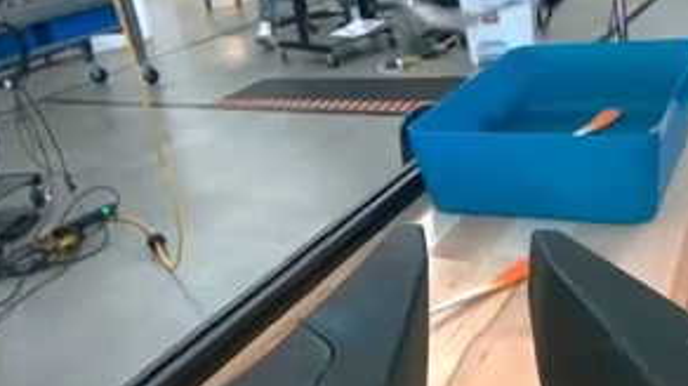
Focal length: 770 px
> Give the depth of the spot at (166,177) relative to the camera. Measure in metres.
Around 3.488m.
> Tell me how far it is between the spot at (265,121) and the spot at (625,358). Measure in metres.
Approximately 3.982m.
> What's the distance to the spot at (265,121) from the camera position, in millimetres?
4008mm.
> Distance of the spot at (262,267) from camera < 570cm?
Yep
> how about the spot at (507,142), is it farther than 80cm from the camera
Nope
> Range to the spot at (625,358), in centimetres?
6.8cm from the camera.
